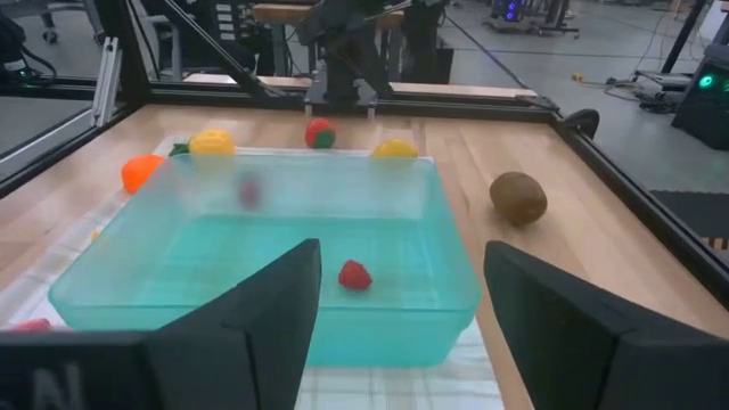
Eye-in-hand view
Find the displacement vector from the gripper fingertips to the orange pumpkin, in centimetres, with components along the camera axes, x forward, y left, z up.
(28.4, 24.8, 5.9)
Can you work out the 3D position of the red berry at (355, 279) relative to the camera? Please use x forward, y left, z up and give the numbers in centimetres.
(29.9, 0.5, -6.1)
